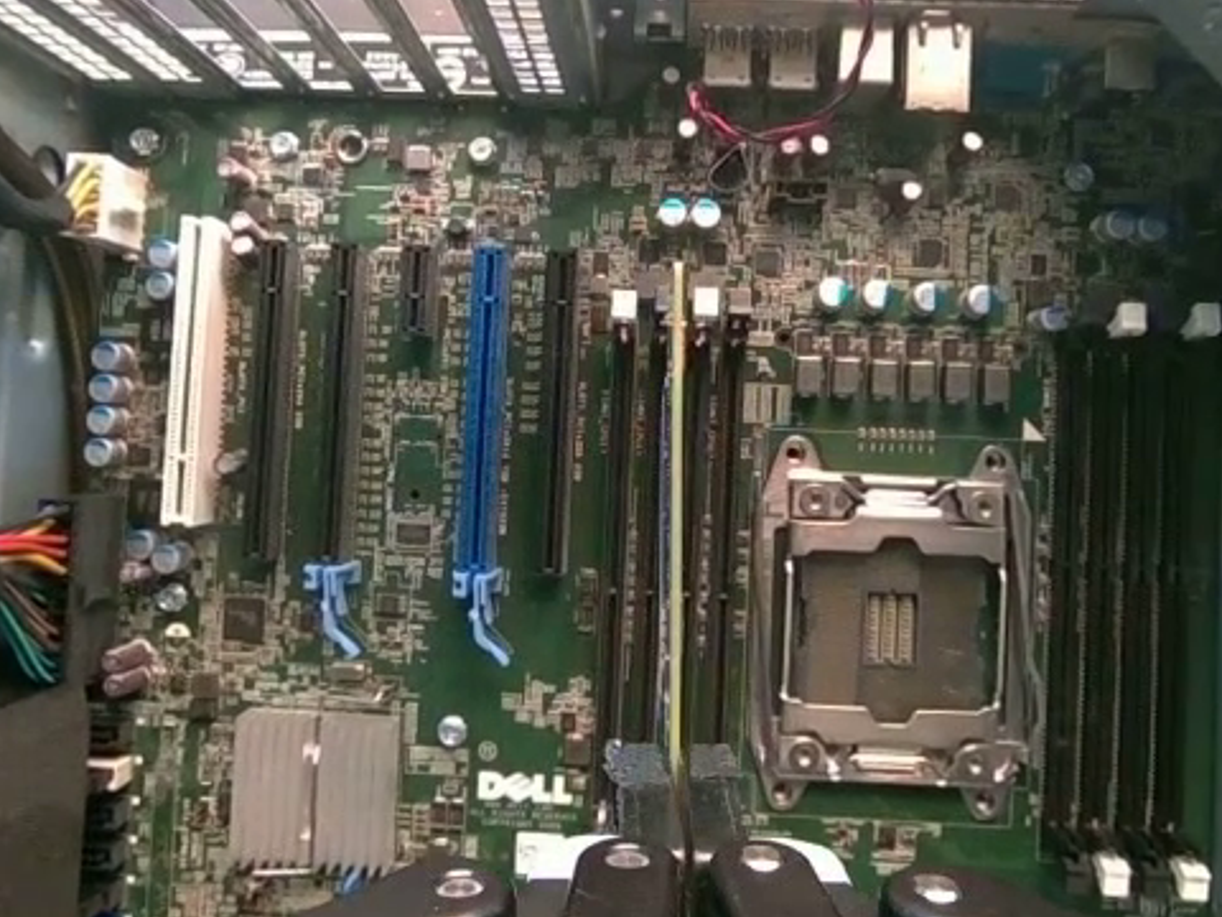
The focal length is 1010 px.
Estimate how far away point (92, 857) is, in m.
0.276
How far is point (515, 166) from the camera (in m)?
0.293
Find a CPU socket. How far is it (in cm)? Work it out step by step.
Location: (884, 620)
Edges: (888, 783), (903, 478)
Size in the image = √((903 - 888)² + (783 - 478)²) = 305 px
True size ≈ 8.4 cm
Distance = focal length · true size / size in the image = 1010 · 8.4 / 305 = 27.8 cm
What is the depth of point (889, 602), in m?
0.280
